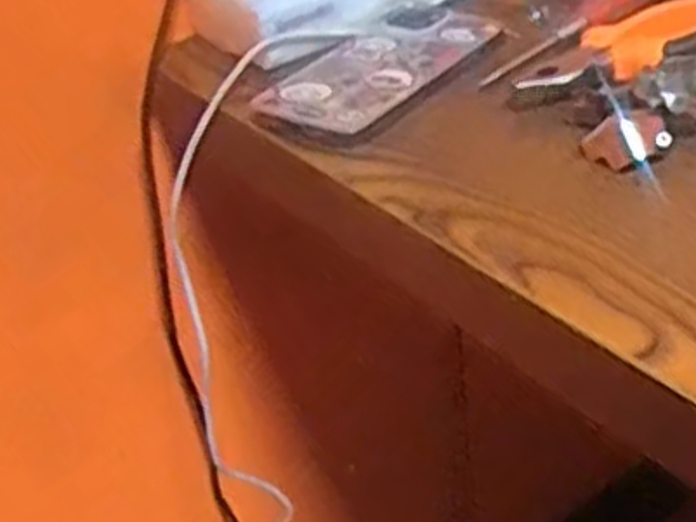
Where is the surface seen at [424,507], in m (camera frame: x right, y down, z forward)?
(0.067, 0.214, 0.971)

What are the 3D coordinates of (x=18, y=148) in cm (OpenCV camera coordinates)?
(-16.0, -5.5, 55.5)

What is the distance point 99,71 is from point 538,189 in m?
0.220

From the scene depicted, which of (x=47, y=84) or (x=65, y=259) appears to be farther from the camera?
(x=65, y=259)

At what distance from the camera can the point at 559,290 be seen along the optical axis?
0.404 m

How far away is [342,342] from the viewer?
2.810 feet

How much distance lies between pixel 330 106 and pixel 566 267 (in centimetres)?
15.6

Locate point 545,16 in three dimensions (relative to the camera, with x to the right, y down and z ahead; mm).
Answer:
(105, -131, 580)

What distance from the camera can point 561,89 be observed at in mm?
501

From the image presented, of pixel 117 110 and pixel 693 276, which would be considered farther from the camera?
pixel 117 110

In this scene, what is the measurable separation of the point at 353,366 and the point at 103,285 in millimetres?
245

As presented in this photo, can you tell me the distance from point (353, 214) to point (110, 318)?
6.82 inches

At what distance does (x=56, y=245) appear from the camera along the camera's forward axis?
647mm

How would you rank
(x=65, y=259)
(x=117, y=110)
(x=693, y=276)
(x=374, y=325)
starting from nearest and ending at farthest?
(x=693, y=276) < (x=117, y=110) < (x=65, y=259) < (x=374, y=325)

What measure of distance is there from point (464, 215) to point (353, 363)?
429mm

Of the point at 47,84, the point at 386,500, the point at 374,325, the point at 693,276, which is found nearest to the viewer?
the point at 693,276

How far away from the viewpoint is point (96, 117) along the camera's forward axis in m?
0.573

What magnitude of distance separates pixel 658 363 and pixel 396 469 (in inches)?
23.25

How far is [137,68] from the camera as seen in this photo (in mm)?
567

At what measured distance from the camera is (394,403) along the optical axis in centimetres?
90.9

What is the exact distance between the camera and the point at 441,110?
53.2cm

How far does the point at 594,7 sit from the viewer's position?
56.0 centimetres

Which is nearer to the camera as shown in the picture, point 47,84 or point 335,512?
point 47,84
